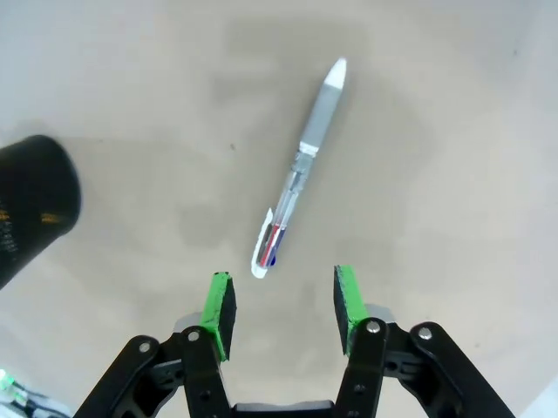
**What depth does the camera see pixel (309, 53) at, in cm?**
Somewhere near 15.8 cm.

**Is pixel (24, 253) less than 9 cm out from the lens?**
no

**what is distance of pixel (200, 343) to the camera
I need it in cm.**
About 9.4 cm.

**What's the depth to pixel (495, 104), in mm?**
161 mm.

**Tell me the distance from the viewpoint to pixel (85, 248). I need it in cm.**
20.8 cm, roughly.

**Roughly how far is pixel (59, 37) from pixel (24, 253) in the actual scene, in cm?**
It comes to 14.2 cm.

